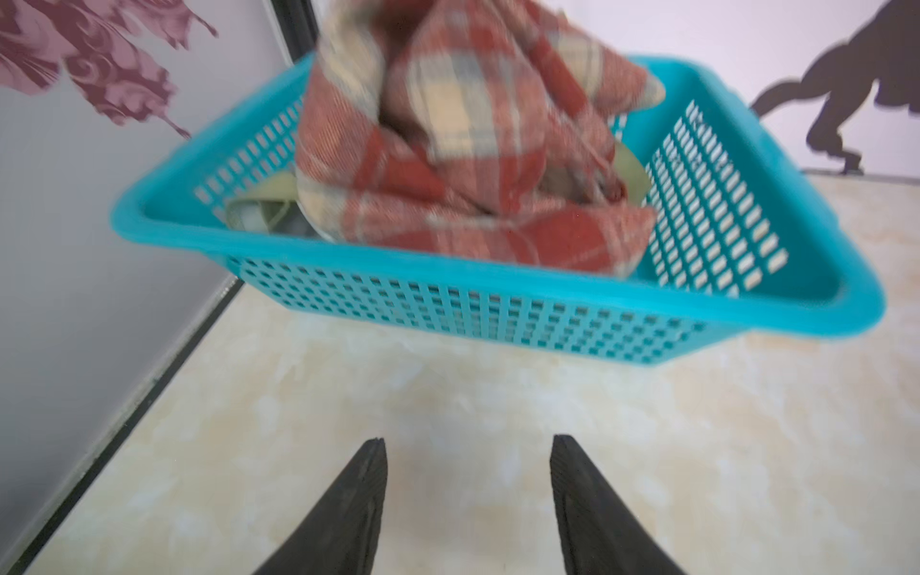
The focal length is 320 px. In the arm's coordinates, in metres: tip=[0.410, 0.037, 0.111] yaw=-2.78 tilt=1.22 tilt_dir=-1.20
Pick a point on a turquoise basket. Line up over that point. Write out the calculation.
Turquoise basket: at (497, 314)
Spot straight below the gripper: (467, 518)
Gap right in the image: about 0.020 m
Gap up in the image: about 0.080 m
Image right, in the arm's axes = (cos(yaw), sin(yaw)) = (cos(-2.78), sin(-2.78)) = (-0.935, -0.354)
Image up, in the arm's axes = (-sin(yaw), cos(yaw)) = (0.354, -0.935)
Move = gap right * image right + gap up * image up = 0.020 * (-0.935, -0.354) + 0.080 * (0.354, -0.935) = (0.010, -0.082) m
Target = tip + move = (0.410, 0.037) + (0.010, -0.082) = (0.420, -0.045) m
Distance to move = sqrt(0.010^2 + (-0.082)^2) = 0.083 m
Already lined up (within 0.02 m)? 0.083 >= 0.02, so no
